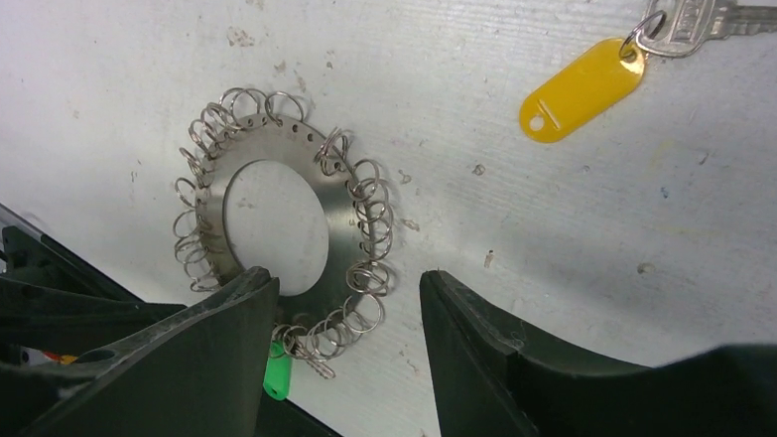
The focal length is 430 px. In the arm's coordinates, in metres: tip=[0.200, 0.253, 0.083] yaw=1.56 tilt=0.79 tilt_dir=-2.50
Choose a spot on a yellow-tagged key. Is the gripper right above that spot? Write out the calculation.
Yellow-tagged key: pixel (601, 76)
Where the gripper would land: (430, 220)
Error right in the picture ~ 0.067 m
Error up in the picture ~ 0.067 m
Picture right, in the arm's axes = (cos(yaw), sin(yaw)) = (cos(1.56), sin(1.56)) = (0.011, 1.000)
Picture up, in the arm's axes = (-sin(yaw), cos(yaw)) = (-1.000, 0.011)
Move = error right * picture right + error up * picture up = 0.067 * (0.011, 1.000) + 0.067 * (-1.000, 0.011) = (-0.066, 0.068) m
New position = tip + move = (0.200, 0.253) + (-0.066, 0.068) = (0.134, 0.321) m
Length of the move = sqrt((-0.066)**2 + 0.068**2) = 0.095 m
Lined up (within 0.02 m)? 0.095 >= 0.02, so no
